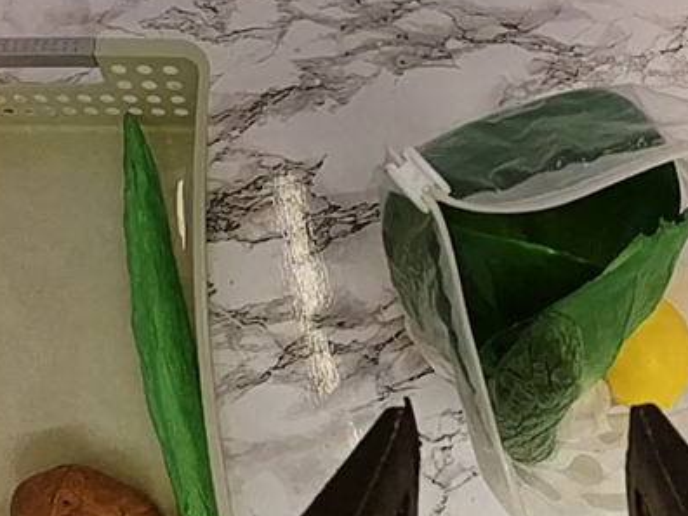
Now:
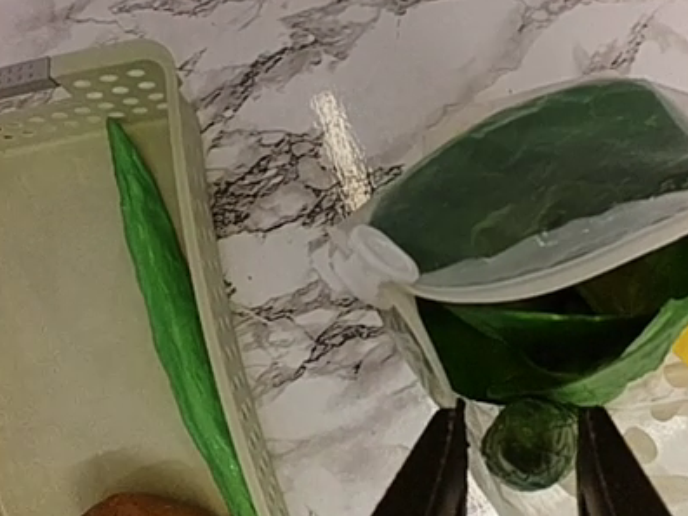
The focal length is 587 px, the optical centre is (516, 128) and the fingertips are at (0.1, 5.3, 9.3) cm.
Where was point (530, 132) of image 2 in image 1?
[535, 120]
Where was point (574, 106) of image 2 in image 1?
[569, 105]
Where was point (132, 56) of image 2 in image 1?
[173, 52]
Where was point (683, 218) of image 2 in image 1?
[652, 157]
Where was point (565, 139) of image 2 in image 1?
[563, 123]
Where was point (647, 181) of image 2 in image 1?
[626, 140]
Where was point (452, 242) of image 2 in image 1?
[475, 177]
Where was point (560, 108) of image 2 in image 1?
[558, 106]
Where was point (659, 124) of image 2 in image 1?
[636, 111]
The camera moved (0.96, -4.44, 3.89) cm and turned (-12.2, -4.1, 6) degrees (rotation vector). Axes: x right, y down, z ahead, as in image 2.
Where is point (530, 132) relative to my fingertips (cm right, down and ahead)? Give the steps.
Match in image 1: (535, 120)
Lens distortion: small
With the camera's turn undone = (535, 120) rotated by (12.2, 4.1, -6) degrees = (571, -12)
Disparity in y = -12 - 132 = -144 px
Pixels from centre = -12 - 128 = -140 px
Depth = (focal length * move down - pixels from centre * move ahead) / disparity = (587 * (-4.44) - (-140) * 3.89) / (-144) = (-2606.28 - (-544.6)) / (-144) = -2061.68 / (-144) = 14.3 cm
Right of the camera = (x - centre x) * depth / focal length = (530 - 516) * 14.3 / 587 = 0.3 cm
Down from the camera = (y - centre y) * depth / focal length = (132 - 128) * 14.3 / 587 = 0.1 cm
Offset = (right, down, depth) - fingertips = (0.3, 0.1, 14.3) - (0.1, 5.3, 9.3) = (0.2, -5.2, 5.0) cm
Would closing now pinch that exact spot? no
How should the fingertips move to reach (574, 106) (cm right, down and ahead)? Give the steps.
Match in image 1: (569, 105)
Lens distortion: small
With the camera's turn undone = (569, 105) rotated by (12.2, 4.1, -6) degrees = (605, -32)
Disparity in y = -32 - 106 = -138 px
Pixels from centre = -32 - 128 = -160 px
Depth = (focal length * move down - pixels from centre * move ahead) / disparity = (587 * (-4.44) - (-160) * 3.89) / (-138) = (-2606.28 - (-622.4)) / (-138) = -1983.88 / (-138) = 14.4 cm
Right of the camera = (x - centre x) * depth / focal length = (574 - 516) * 14.4 / 587 = 1.4 cm
Down from the camera = (y - centre y) * depth / focal length = (106 - 128) * 14.4 / 587 = -0.5 cm
Offset = (right, down, depth) - fingertips = (1.4, -0.5, 14.4) - (0.1, 5.3, 9.3) = (1.3, -5.8, 5.1) cm
Would closing now pinch that exact spot? no
